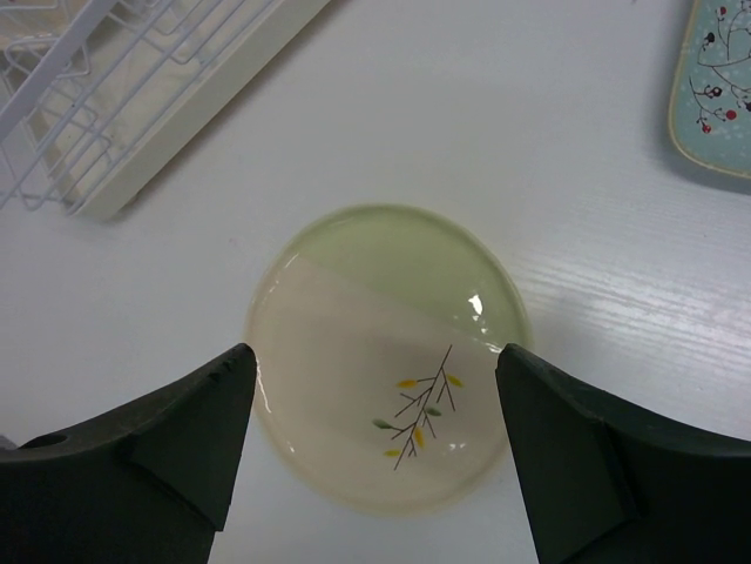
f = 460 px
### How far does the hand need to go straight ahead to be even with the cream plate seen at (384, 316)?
11.7 centimeters

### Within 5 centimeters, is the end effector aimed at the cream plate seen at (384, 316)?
no

